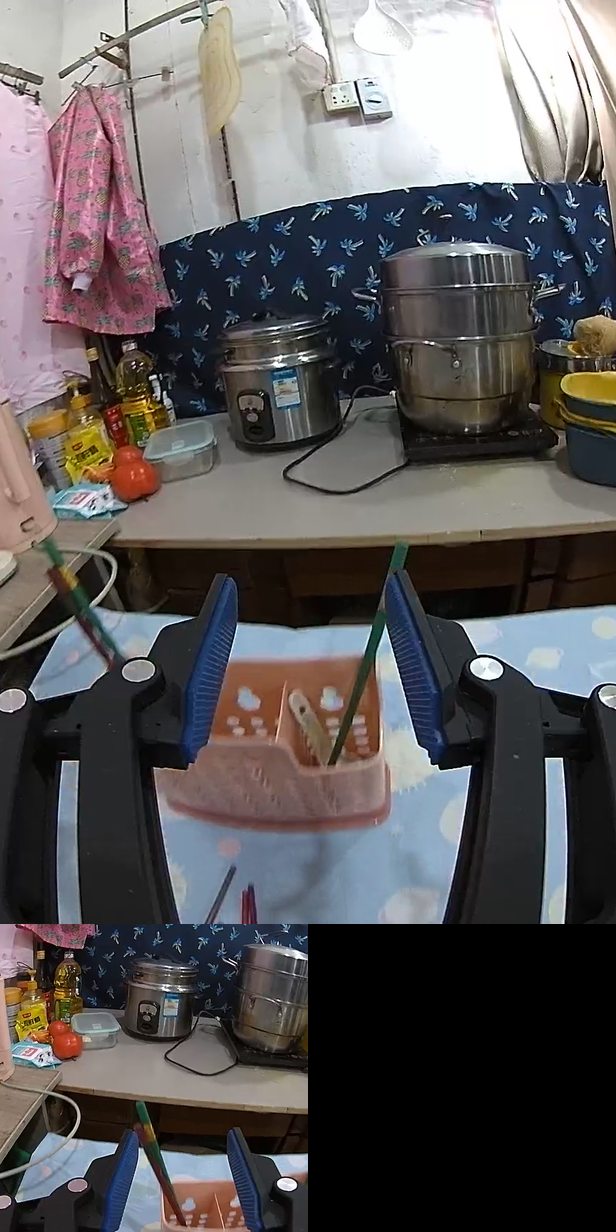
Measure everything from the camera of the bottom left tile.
- Edge to edge, how wide is the rice cooker near 160,1006 in mm? No need to be exact.
- 228 millimeters.
- Could you estimate how far the steamer pot near 276,1006 is from the camera in mm? No need to be exact.
- 719 millimeters.
- Where along the depth axis is the rice cooker near 160,1006, counting from the camera in mm? No need to be exact.
- 814 millimeters.
